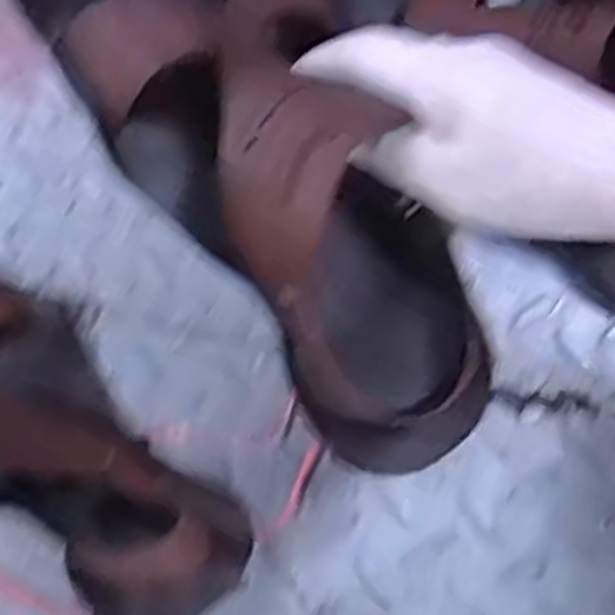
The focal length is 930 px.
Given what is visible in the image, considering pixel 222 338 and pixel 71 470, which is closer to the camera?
pixel 71 470

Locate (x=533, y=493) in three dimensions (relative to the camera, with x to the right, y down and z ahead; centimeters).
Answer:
(11.3, 9.2, 47.9)

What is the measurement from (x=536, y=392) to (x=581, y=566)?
8.6 cm

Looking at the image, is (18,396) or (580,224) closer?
(580,224)

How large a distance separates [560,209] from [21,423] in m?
0.267

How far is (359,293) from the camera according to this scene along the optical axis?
393 mm

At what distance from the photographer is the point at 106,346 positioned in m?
0.505

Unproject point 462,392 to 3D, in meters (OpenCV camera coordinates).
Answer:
(0.065, 0.035, 0.394)

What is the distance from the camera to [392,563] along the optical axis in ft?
1.541

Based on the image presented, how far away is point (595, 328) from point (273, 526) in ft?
0.652

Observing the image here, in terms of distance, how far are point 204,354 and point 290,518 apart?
9.7 centimetres

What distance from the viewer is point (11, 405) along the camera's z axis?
44.4 cm

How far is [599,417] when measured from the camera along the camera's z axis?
49.0 centimetres

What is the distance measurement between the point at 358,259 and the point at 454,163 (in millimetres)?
67

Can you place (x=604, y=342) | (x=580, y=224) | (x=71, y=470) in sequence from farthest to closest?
(x=604, y=342) > (x=71, y=470) > (x=580, y=224)

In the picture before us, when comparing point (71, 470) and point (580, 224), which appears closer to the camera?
point (580, 224)

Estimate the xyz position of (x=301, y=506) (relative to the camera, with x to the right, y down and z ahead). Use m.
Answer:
(-0.004, 0.099, 0.478)

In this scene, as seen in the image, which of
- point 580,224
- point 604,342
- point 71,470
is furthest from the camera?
point 604,342

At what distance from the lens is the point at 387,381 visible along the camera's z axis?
391mm

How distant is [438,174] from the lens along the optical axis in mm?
349

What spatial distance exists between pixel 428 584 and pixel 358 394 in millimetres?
133

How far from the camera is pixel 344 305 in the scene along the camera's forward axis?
39.2 centimetres

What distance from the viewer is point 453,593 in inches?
18.37
